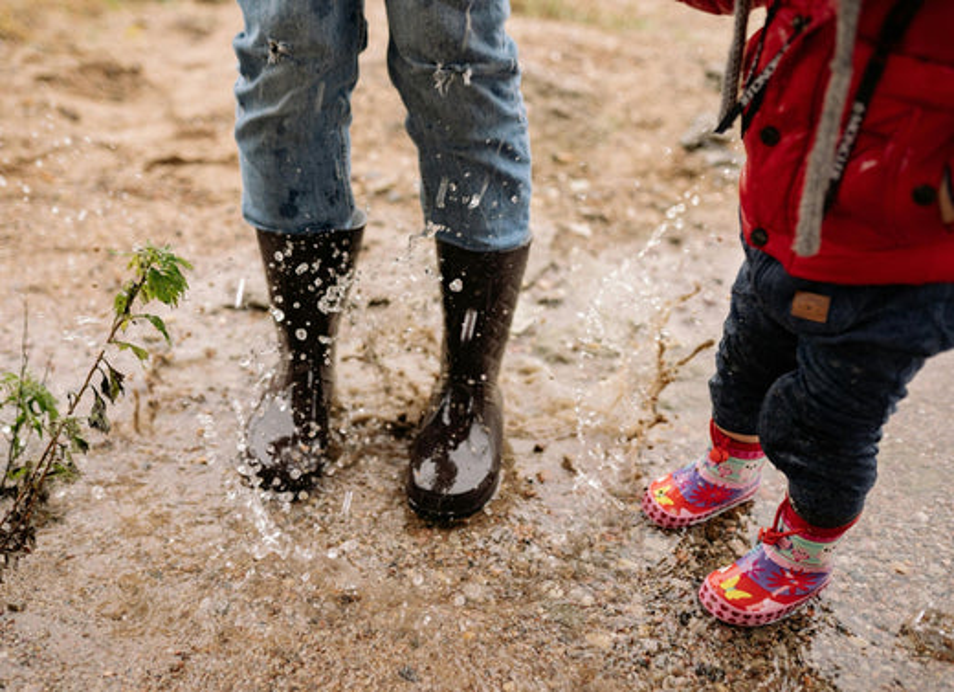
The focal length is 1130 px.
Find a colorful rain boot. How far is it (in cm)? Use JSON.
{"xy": [773, 573], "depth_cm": 118.0}
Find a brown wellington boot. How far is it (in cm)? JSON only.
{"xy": [468, 384], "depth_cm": 135.7}
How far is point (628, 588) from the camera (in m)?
1.23
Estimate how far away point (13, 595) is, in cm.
117.1
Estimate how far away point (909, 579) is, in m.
1.25
